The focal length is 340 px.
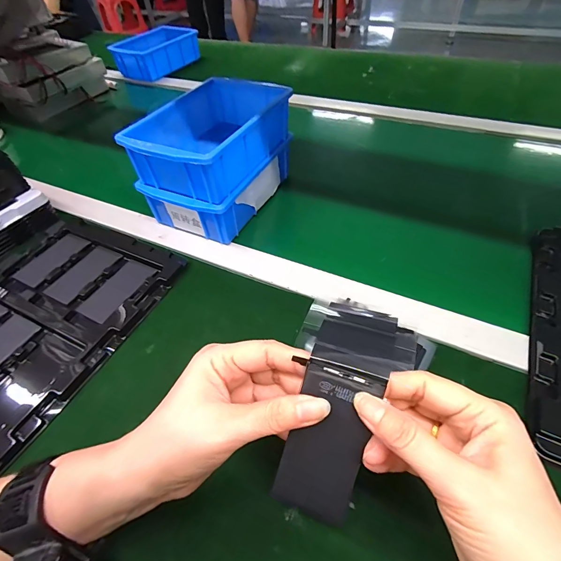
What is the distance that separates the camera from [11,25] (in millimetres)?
733

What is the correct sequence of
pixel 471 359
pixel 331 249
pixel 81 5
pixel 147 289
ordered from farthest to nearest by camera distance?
pixel 81 5 → pixel 331 249 → pixel 147 289 → pixel 471 359

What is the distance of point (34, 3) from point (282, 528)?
3.641 ft

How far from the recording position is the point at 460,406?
6.91 inches

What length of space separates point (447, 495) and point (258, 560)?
15.9 centimetres

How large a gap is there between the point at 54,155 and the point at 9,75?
0.153 m

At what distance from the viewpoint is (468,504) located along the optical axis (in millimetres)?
140

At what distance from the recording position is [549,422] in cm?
26.4

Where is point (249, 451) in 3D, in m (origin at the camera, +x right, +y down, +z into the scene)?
(-0.025, 0.137, 0.271)

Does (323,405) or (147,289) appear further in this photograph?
(147,289)

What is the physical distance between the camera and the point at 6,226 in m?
0.452

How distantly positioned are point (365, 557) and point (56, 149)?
0.865 meters

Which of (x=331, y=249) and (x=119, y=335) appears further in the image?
(x=331, y=249)

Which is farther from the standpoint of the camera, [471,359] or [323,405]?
[471,359]

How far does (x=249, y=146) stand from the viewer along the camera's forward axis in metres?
0.408

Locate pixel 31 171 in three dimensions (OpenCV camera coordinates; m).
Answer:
(-0.542, -0.236, 0.737)

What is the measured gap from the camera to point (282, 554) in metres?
0.233

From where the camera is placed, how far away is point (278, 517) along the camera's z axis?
24.7 cm

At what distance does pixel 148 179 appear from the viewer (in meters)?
0.417

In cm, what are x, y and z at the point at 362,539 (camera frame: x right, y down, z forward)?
(5.8, 18.3, 24.0)

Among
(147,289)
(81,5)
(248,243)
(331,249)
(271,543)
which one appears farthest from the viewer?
(81,5)

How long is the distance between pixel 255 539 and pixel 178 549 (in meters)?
0.053
